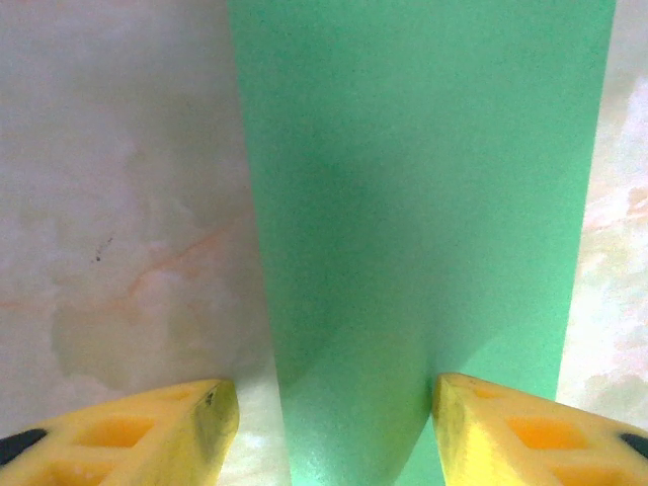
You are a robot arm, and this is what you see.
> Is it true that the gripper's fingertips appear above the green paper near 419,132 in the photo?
no
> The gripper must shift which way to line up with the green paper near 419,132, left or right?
right
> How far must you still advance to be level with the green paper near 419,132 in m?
about 0.016 m
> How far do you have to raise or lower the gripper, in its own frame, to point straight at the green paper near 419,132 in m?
up 0.052 m
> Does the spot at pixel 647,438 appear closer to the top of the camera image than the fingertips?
no
